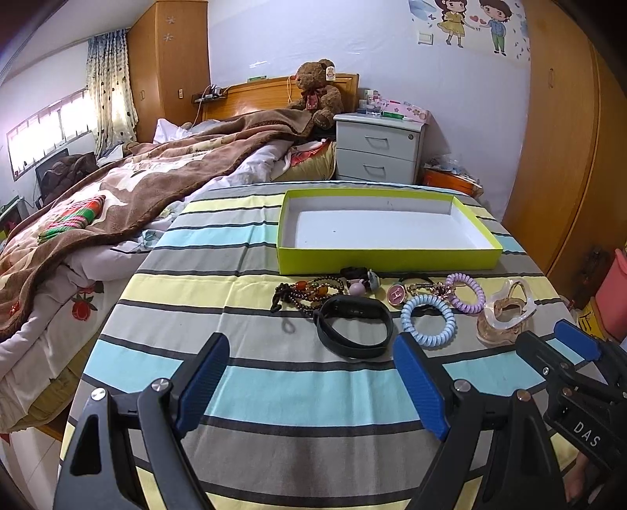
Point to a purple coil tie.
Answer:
(466, 292)

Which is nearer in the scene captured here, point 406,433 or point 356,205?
point 406,433

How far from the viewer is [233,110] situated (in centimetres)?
161.9

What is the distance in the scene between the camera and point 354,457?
0.391 feet

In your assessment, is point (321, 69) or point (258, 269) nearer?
point (258, 269)

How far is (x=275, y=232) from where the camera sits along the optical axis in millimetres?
313

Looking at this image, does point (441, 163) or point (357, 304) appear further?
point (441, 163)

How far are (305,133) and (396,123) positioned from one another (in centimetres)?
44.4

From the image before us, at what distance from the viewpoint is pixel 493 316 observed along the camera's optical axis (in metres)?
0.163

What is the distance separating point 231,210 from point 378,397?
13.41 inches

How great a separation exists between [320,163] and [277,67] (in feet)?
3.632

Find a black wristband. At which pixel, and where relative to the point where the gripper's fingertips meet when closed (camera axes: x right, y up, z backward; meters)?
(355, 326), offset (0.039, -0.014, -0.071)

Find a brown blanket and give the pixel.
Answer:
(129, 184)

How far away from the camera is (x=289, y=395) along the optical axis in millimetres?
156

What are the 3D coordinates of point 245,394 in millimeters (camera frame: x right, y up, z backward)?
(-47, -91, -156)

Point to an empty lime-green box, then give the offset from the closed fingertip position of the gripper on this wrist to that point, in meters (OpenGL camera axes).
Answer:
(388, 259), offset (0.080, 0.046, -0.106)

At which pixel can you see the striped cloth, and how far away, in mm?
[298, 388], 160 mm

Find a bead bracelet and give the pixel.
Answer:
(310, 292)

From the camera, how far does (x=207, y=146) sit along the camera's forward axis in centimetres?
102.9

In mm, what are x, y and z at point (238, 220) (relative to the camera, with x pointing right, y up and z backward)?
(-106, 74, -344)

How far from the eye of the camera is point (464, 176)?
43.35 inches

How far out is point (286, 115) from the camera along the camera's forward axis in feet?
3.503

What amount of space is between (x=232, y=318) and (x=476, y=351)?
0.226 m
